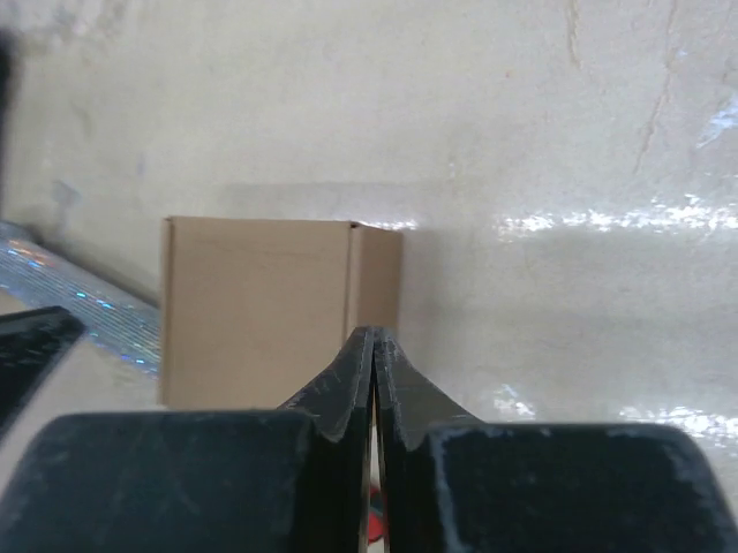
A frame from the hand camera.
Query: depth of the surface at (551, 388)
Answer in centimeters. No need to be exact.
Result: The camera is 23 centimeters from the surface at (551, 388).
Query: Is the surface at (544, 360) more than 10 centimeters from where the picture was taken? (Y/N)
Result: Y.
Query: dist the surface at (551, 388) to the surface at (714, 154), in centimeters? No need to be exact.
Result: I get 13 centimeters.
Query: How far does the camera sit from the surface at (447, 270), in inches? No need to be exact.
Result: 10 inches, roughly.
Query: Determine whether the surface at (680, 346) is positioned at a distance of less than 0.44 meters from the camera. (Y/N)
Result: Y.
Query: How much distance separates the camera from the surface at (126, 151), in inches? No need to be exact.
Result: 13 inches from the camera.
